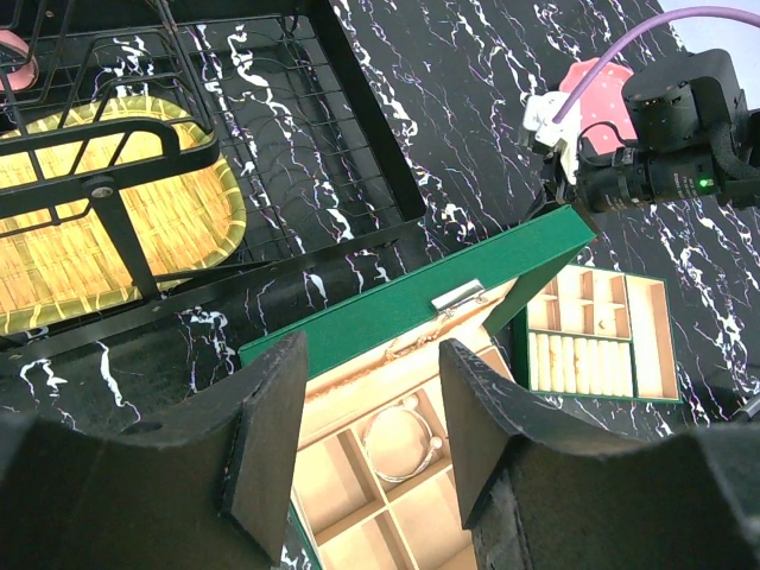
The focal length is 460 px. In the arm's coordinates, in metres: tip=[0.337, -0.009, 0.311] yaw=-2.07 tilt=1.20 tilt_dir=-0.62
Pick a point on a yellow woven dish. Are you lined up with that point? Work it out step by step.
Yellow woven dish: pixel (62, 272)
Spot straight below the gripper: (327, 378)
Error right in the picture ≈ -0.176 m
Error up in the picture ≈ 0.092 m
Picture right, in the arm's axes = (cos(yaw), sin(yaw)) = (cos(-2.07), sin(-2.07)) = (-0.479, -0.878)
Picture up, in the arm's axes = (-sin(yaw), cos(yaw)) = (0.878, -0.479)
Move = error right × picture right + error up × picture up = -0.176 × (-0.479, -0.878) + 0.092 × (0.878, -0.479) = (0.165, 0.110) m
Target = tip + move = (0.337, -0.009) + (0.165, 0.110) = (0.502, 0.101) m
Distance to move = √(0.165² + 0.110²) = 0.198 m
Lined up (within 0.02 m)? 0.198 ≥ 0.02, so no
